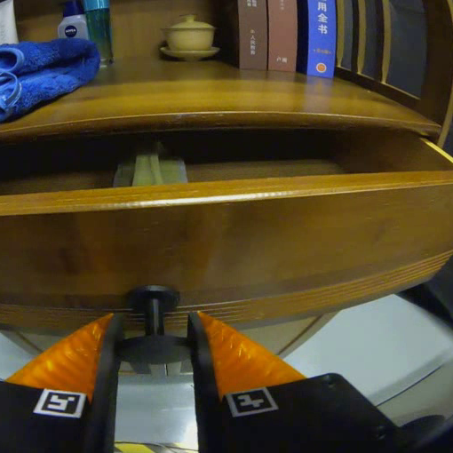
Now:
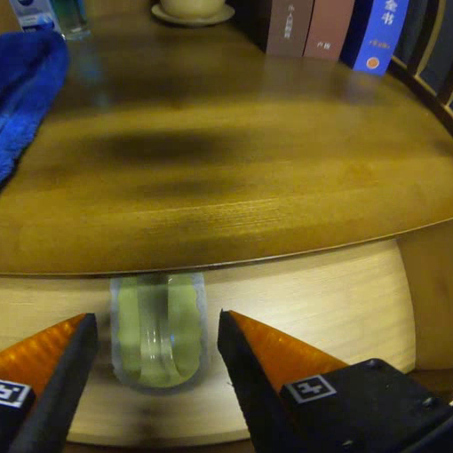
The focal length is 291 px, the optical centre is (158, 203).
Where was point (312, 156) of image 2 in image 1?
[265, 92]
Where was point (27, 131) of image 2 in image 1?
[71, 84]
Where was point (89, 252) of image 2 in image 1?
[105, 115]
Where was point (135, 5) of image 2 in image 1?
[148, 50]
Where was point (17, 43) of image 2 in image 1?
[70, 41]
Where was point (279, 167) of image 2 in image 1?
[241, 93]
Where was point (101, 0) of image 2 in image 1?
[124, 45]
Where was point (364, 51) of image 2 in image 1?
[312, 58]
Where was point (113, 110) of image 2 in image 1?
[130, 82]
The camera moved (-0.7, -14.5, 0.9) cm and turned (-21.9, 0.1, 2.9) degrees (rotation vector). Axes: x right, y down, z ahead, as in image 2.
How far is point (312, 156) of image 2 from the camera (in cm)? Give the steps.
Same point in image 1: (265, 92)
Lens distortion: too large to triangulate
Depth by eye ≈ 14.3 cm
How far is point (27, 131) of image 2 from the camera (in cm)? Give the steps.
Same point in image 1: (71, 84)
Lens distortion: too large to triangulate
Depth by eye ≈ 16.4 cm
